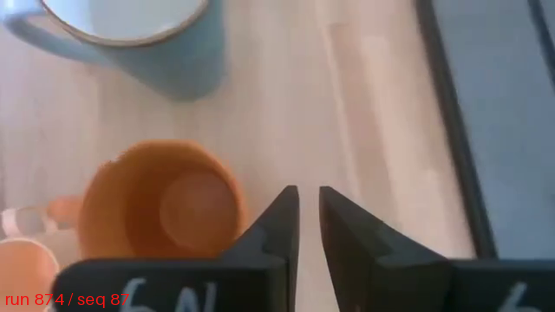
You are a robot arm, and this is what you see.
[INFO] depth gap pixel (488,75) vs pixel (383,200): 63.3 centimetres
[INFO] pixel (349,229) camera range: 7.3 centimetres
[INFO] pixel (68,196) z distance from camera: 36.7 centimetres
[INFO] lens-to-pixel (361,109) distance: 41.7 centimetres
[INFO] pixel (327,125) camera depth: 40.9 centimetres
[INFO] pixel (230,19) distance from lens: 41.5 centimetres
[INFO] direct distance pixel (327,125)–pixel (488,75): 97.9 centimetres
